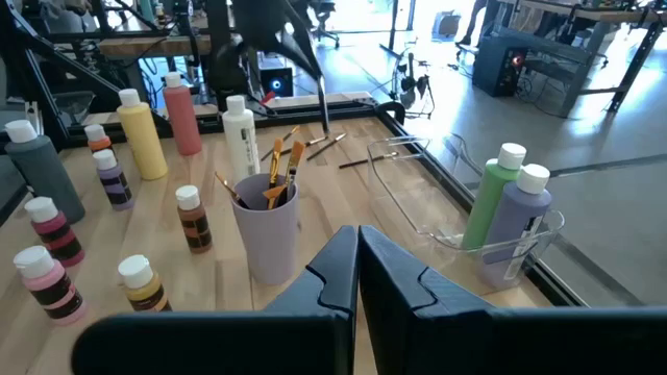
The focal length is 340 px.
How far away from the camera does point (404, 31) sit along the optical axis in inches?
195.63

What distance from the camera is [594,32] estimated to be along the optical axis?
100.94 inches

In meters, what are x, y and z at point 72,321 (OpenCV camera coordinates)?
(-0.295, 0.154, 0.382)

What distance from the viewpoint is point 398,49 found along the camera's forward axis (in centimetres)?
447.5

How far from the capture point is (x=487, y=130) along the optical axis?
8.715ft

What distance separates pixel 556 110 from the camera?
2.955m

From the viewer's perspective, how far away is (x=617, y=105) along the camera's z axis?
2993 millimetres

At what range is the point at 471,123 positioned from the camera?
275.9 centimetres

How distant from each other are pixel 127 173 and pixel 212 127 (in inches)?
8.48

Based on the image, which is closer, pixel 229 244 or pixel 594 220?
pixel 229 244

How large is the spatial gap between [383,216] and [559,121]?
9.772 ft

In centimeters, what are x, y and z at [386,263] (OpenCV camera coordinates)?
(1.3, 1.8, 7.8)

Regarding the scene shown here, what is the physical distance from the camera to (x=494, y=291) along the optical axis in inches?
17.09

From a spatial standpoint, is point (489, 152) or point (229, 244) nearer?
point (229, 244)

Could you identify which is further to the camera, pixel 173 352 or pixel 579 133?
pixel 579 133

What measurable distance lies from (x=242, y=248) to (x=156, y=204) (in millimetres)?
191

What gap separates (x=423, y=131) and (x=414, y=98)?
26.7cm

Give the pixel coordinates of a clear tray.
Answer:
[417,199]
